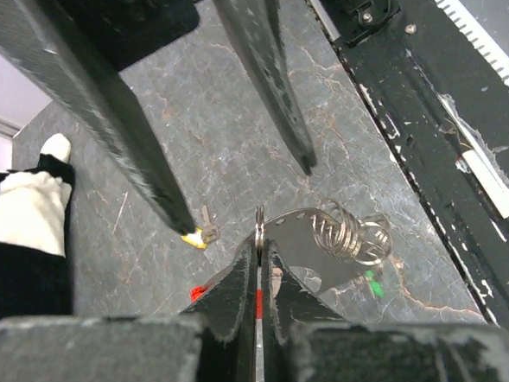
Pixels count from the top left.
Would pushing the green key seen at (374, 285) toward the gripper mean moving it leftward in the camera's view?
yes
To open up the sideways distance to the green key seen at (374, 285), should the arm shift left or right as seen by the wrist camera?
left
